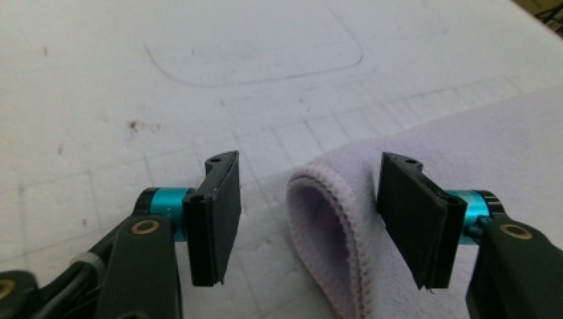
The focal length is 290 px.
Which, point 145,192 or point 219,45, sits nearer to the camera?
point 145,192

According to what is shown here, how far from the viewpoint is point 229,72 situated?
155 millimetres

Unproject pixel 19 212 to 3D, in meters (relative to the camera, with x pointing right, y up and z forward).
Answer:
(-0.083, -0.017, 0.090)

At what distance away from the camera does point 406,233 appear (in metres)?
0.08

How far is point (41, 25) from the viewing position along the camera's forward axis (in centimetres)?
13.7

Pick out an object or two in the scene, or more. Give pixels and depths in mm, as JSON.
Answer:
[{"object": "towel", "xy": [345, 233], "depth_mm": 86}]

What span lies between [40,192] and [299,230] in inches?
3.44

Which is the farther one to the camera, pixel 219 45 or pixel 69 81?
pixel 219 45

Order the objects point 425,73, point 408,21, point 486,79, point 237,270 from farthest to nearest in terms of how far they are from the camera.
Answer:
point 408,21, point 486,79, point 425,73, point 237,270

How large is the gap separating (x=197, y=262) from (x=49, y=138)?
0.08 m

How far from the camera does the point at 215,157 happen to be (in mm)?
90

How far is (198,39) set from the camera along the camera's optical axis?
0.536ft

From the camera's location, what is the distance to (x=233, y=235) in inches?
3.31

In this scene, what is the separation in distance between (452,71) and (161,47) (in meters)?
0.22

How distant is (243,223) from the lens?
110 mm

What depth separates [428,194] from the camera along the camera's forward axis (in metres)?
0.07

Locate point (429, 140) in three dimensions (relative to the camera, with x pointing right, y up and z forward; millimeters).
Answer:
(89, 11, 170)

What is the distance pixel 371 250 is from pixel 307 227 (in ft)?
0.07
